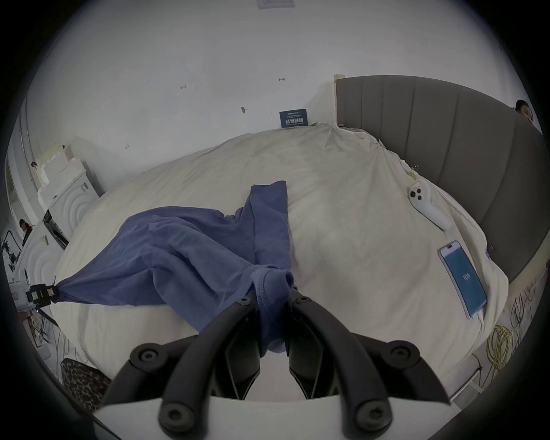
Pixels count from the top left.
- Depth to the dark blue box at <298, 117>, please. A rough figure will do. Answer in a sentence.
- The dark blue box at <298, 117> sits about 0.92 m away.
